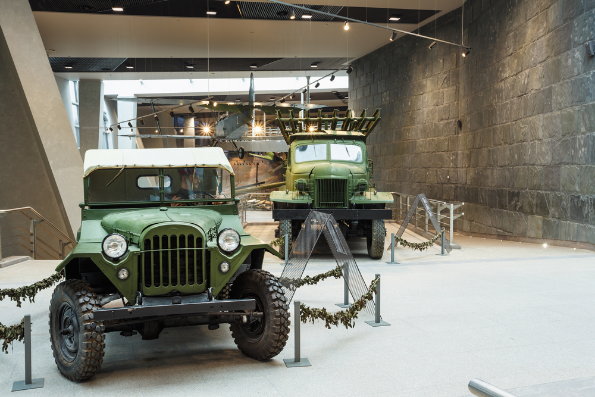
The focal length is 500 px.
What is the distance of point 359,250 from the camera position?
10.6 meters

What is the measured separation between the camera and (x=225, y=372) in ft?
13.0

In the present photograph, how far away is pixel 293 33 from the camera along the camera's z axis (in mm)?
17500

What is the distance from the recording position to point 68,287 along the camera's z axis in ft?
12.8

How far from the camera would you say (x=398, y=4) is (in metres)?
14.9

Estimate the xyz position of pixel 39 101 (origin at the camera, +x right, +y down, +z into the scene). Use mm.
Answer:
(-5802, -2182, 11320)

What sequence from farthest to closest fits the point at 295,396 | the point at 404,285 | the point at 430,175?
1. the point at 430,175
2. the point at 404,285
3. the point at 295,396

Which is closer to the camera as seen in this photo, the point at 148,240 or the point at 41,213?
the point at 148,240

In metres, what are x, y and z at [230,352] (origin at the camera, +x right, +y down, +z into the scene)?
(-0.60, 1.37, 4.49)

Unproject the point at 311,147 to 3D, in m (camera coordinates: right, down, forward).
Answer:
(0.29, -1.06, 10.43)

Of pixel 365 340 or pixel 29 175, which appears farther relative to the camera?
pixel 29 175

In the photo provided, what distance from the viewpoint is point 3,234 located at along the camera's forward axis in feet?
43.3

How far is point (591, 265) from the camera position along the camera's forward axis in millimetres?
8438

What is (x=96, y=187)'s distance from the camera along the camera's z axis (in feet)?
16.4

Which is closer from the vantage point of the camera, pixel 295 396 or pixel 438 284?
pixel 295 396

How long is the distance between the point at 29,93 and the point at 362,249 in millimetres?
8109

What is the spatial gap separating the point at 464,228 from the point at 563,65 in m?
5.73

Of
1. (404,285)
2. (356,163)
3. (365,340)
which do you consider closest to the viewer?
(365,340)

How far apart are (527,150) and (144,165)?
9.33 metres

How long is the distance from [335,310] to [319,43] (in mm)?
14884

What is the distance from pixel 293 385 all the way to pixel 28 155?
1148 centimetres

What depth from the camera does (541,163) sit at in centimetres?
1095

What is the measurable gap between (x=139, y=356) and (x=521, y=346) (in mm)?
3403
